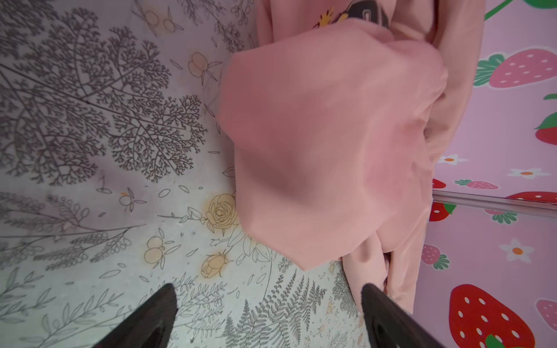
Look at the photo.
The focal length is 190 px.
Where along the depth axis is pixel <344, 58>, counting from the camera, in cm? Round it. It's about 10 cm away.
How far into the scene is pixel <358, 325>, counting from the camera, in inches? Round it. Roughly 14 in.
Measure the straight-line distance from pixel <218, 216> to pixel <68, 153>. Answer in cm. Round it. roughly 9 cm
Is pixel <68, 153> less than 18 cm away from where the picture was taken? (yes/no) yes
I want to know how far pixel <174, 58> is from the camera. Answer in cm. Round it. Maybe 12 cm.
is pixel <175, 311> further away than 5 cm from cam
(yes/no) yes
